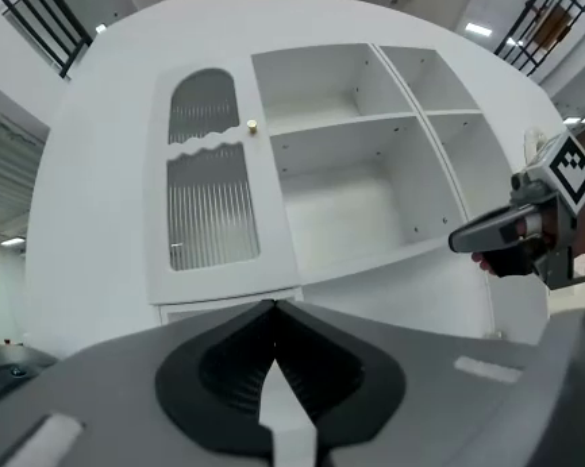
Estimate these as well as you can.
How far into the scene is the small knob near (251,127), counting from the camera? A rough figure will do. Don't use digits. Answer: fifteen inches
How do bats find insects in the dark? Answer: Many bats use echolocation, making calls and listening for the echoes.
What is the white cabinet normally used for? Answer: It is normally used for storing or displaying household items.
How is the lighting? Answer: The scene is brightly lit, with ceiling lights visible near the edges.
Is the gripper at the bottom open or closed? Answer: It looks closed.
